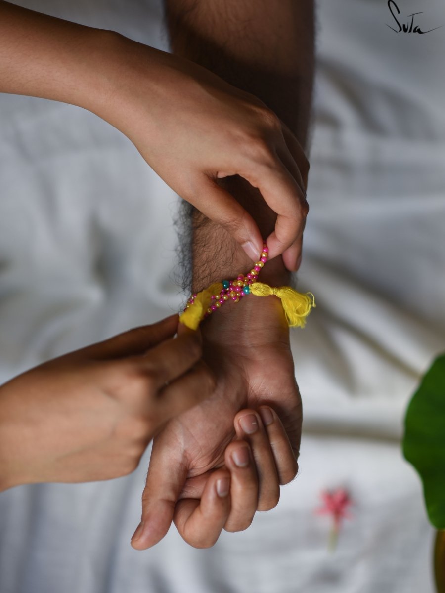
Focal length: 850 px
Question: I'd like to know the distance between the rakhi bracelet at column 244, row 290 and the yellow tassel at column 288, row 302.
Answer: approximately 30 millimetres

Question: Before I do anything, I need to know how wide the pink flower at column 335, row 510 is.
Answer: approximately 22 millimetres

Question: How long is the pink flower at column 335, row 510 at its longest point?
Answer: approximately 43 millimetres

